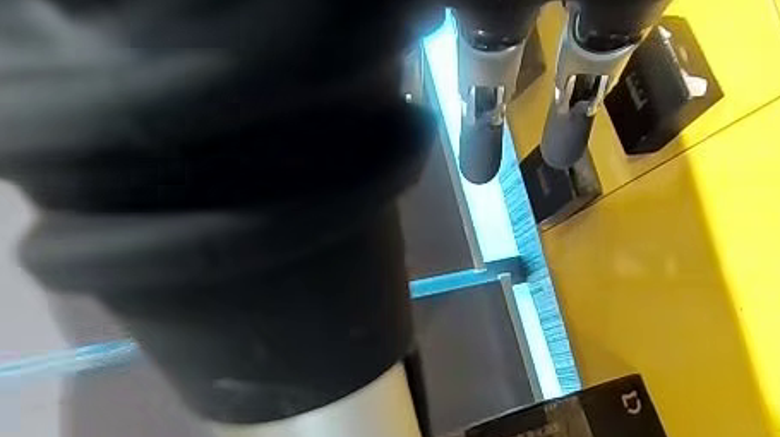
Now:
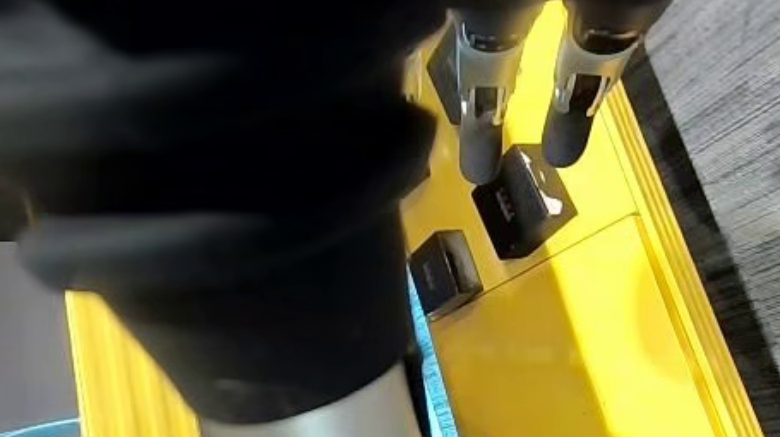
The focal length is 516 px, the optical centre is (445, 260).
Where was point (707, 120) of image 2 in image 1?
out of view
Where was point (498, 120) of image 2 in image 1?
on the gripper
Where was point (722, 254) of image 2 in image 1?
out of view
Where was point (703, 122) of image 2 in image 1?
out of view
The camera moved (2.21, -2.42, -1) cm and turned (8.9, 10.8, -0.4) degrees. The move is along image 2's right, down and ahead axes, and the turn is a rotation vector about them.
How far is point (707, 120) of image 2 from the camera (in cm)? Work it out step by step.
In image 1: out of view, so can't triangulate
Depth by eye ≈ 65.8 cm
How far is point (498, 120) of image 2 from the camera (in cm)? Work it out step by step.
In image 1: it moves with the camera, so can't triangulate
Depth by eye ≈ 16.7 cm
